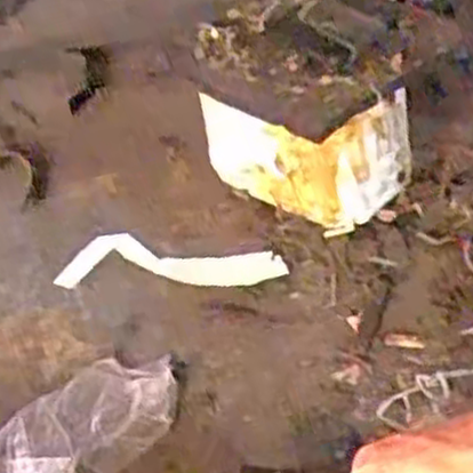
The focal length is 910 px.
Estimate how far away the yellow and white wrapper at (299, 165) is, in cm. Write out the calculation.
Edges: (209, 161), (411, 161)
Physical size ≈ 18.1 cm
Size in pixels = 411 - 209 = 202 px
Depth = focal length × physical size / size in pixels = 910 × 18.1 / 202 = 81.5 cm
